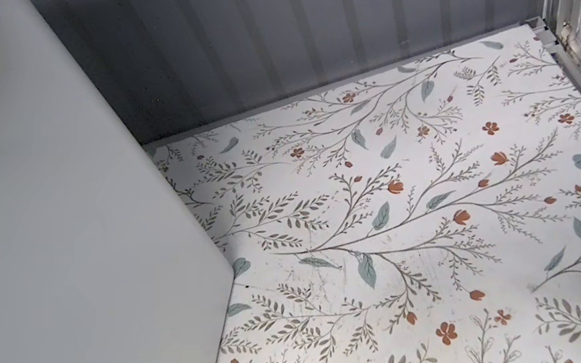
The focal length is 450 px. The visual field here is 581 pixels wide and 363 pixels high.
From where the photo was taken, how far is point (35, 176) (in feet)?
0.848

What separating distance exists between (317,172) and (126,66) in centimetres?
25.5

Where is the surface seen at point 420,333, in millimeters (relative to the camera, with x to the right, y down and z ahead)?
(106, 115, 347)

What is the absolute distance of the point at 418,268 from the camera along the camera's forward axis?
1.250ft

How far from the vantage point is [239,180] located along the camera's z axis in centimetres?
52.5

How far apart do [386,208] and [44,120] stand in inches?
11.00

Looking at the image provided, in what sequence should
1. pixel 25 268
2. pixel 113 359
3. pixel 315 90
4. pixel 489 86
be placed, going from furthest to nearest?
pixel 315 90 > pixel 489 86 > pixel 113 359 > pixel 25 268

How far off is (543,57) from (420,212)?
23.6 cm

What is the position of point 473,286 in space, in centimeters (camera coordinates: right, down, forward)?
(15.3, 8.2, 35.2)

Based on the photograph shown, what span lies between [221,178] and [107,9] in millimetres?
198

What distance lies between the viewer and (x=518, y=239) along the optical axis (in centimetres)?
36.2

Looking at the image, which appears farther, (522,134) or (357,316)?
(522,134)

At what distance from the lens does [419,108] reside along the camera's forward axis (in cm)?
49.5

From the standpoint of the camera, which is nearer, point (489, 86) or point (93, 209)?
point (93, 209)

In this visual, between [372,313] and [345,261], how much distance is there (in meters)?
0.056

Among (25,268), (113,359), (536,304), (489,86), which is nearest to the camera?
(25,268)

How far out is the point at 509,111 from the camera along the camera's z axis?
0.448m

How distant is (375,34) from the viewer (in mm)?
556

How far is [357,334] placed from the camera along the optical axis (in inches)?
14.46

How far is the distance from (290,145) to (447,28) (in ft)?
0.798

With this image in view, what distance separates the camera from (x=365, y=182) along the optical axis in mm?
461

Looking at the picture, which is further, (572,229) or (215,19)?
(215,19)

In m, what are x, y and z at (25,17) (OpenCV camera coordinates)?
(-0.132, -0.078, 0.266)
